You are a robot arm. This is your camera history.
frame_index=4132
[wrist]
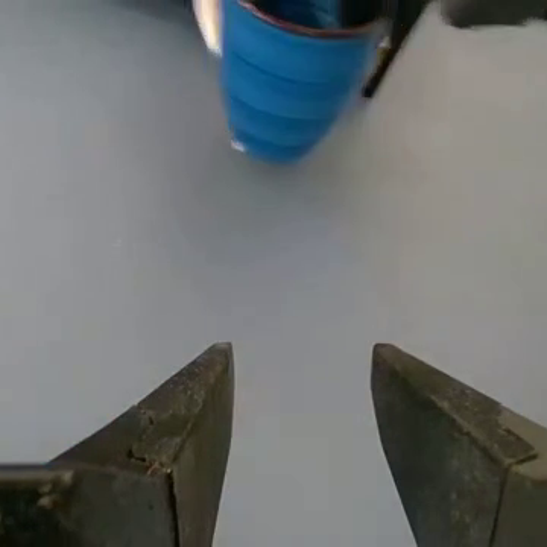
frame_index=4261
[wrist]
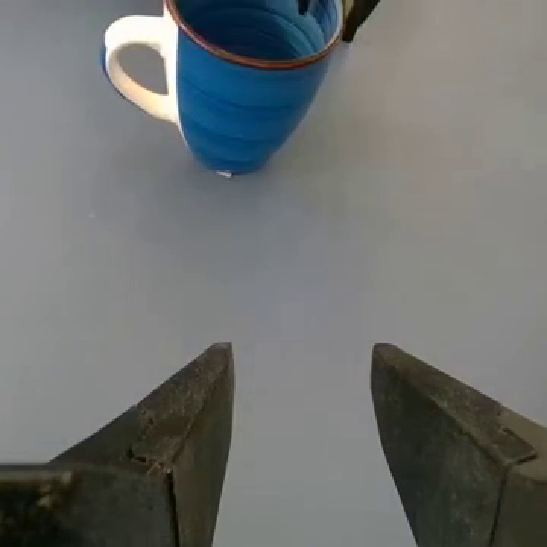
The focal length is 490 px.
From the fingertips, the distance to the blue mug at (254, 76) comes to 15 centimeters.
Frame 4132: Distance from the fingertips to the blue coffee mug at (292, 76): 18 centimeters.
